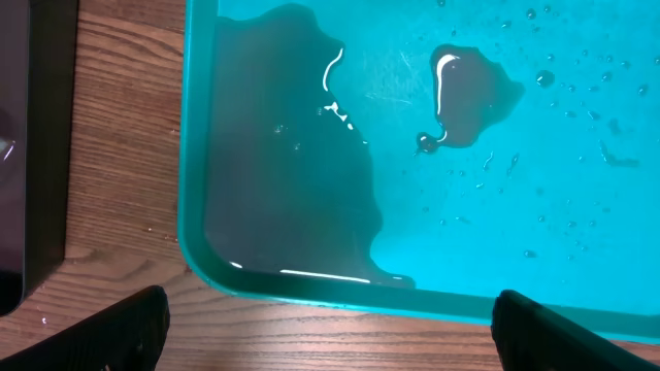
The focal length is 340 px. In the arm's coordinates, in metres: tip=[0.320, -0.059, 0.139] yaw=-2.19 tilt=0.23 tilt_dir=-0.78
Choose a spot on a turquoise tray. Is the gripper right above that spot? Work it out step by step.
Turquoise tray: pixel (420, 171)
Where the gripper would land: (322, 188)
Gap right in the image ≈ 0.068 m
Gap up in the image ≈ 0.013 m
Image right, in the arm's axes = (cos(yaw), sin(yaw)) = (cos(-2.19), sin(-2.19)) = (-0.580, -0.814)
Image up, in the arm's axes = (-sin(yaw), cos(yaw)) = (0.814, -0.580)
Move = gap right × image right + gap up × image up = 0.068 × (-0.580, -0.814) + 0.013 × (0.814, -0.580) = (-0.029, -0.063) m
Target = tip + move = (0.320, -0.059) + (-0.029, -0.063) = (0.291, -0.122) m
Length of the move = √((-0.029)² + (-0.063)²) = 0.069 m
Lined up (within 0.02 m)? 0.069 ≥ 0.02, so no
